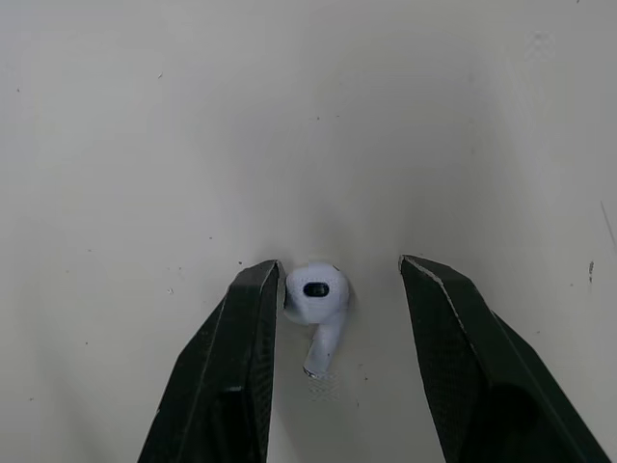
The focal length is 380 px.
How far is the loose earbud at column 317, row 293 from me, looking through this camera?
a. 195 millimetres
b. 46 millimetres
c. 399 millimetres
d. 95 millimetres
d
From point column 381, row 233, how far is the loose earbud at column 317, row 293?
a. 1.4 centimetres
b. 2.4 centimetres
b
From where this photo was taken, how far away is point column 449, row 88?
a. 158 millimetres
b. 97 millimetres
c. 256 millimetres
b
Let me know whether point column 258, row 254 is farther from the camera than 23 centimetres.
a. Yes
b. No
b
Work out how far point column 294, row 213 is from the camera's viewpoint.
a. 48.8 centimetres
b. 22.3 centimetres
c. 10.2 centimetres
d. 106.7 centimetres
c
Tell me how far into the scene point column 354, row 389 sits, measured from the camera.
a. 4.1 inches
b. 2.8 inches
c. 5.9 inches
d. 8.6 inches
a
